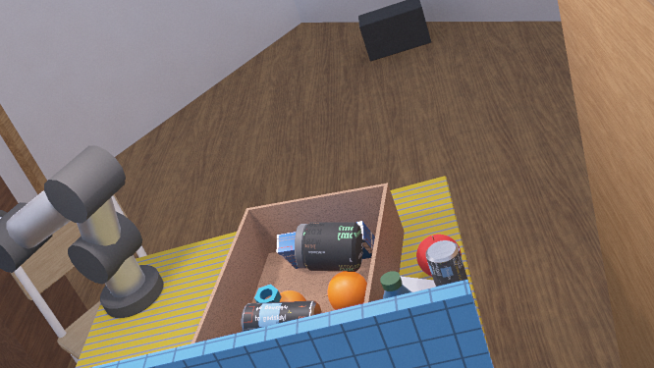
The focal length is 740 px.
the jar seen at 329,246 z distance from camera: 1.28 m
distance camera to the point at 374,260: 1.25 m
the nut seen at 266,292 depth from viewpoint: 1.31 m
